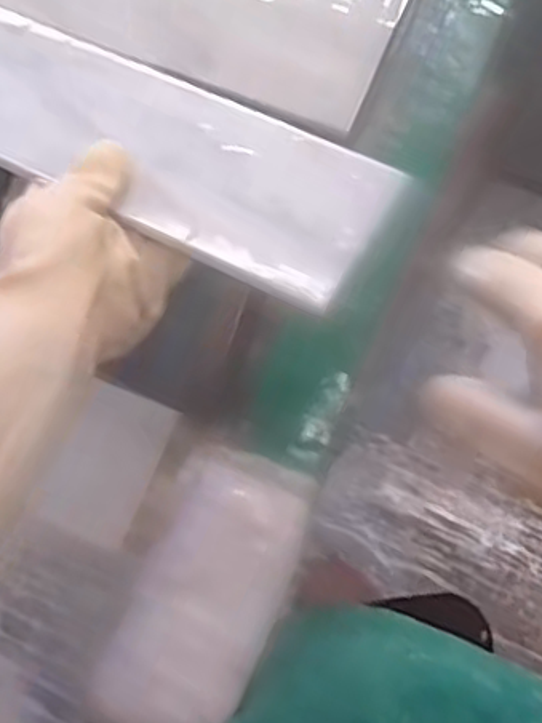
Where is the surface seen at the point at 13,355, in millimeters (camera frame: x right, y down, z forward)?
(-111, -3, 395)

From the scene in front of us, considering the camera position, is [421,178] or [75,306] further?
[421,178]

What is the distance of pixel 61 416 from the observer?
1.351 feet

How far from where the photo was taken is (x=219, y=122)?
0.508 metres

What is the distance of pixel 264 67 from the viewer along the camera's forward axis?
0.635 meters

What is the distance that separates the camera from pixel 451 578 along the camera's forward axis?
4.055 ft

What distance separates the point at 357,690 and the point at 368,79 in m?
0.391

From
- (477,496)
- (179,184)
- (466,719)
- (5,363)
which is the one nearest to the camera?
(5,363)

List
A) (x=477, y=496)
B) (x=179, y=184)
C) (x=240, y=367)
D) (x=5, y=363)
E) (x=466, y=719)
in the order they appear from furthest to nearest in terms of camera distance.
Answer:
(x=477, y=496) > (x=240, y=367) > (x=466, y=719) > (x=179, y=184) > (x=5, y=363)

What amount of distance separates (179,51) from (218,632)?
389 millimetres

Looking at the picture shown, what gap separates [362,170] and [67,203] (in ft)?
0.521

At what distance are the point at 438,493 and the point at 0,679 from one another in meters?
0.615

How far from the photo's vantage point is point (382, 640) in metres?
0.564

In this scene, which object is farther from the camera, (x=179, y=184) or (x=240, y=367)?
(x=240, y=367)

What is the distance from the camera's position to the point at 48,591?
47.67 inches

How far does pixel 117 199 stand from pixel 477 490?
2.909 ft

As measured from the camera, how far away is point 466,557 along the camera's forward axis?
1243 mm

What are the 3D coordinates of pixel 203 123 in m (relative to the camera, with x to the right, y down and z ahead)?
(-0.037, -0.132, 0.509)

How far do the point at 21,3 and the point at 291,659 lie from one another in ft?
1.541

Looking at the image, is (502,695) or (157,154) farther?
(502,695)

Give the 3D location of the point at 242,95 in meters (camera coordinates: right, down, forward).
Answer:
(-0.020, -0.184, 0.633)

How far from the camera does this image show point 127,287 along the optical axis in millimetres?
460

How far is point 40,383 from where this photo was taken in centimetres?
39.5
